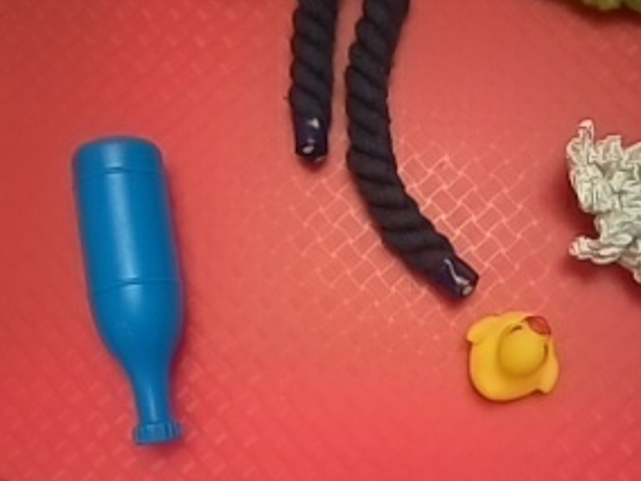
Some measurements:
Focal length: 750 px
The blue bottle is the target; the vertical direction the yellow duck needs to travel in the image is up.
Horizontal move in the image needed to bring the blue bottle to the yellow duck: right.
